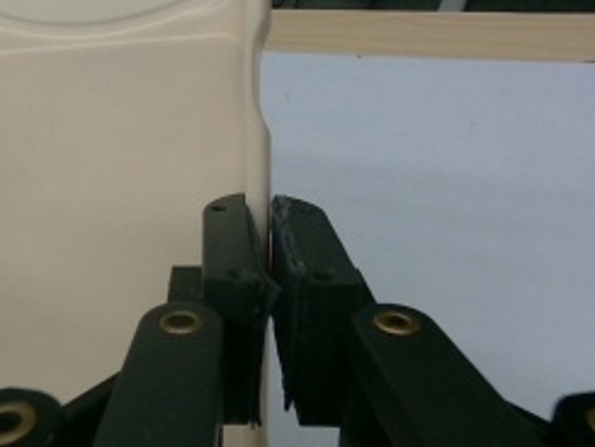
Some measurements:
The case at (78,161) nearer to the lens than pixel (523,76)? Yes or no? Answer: yes
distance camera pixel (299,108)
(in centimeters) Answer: 34 cm
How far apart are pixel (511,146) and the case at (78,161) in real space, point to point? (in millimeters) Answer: 254 mm
